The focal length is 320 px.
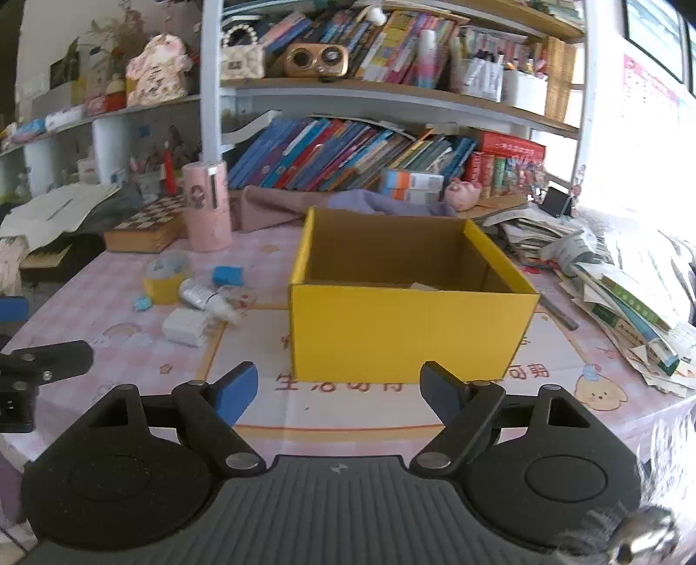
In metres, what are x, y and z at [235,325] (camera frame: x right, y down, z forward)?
(-0.129, 0.045, 0.399)

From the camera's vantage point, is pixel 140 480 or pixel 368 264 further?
pixel 368 264

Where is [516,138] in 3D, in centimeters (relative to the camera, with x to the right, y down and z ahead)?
(50.0, -42.2, 73.2)

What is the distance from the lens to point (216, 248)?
57.6cm

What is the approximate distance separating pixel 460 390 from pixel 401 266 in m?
0.405

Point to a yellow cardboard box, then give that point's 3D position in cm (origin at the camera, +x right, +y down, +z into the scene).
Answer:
[409,334], at (6.6, 4.1, 29.3)

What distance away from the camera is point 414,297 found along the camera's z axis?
270mm

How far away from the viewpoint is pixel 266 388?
317 millimetres

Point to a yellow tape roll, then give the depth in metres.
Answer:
[164, 283], 0.413 metres

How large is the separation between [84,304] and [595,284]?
87.4 cm

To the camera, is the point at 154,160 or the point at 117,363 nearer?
the point at 117,363

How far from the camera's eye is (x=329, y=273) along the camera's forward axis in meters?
0.496

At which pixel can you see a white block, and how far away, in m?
(185, 326), 0.351 m

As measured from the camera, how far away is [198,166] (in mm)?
493

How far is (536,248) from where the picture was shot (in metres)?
0.578

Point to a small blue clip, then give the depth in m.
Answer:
(142, 303), 0.411 m

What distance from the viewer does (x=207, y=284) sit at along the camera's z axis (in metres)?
0.480

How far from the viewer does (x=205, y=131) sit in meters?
0.639

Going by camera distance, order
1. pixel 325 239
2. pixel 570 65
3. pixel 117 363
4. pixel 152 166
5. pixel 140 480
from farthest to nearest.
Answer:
pixel 152 166 > pixel 570 65 > pixel 325 239 > pixel 117 363 > pixel 140 480

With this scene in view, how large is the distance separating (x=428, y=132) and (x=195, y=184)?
0.547 metres

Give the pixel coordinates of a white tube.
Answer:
(204, 298)

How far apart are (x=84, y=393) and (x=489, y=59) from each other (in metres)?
0.926
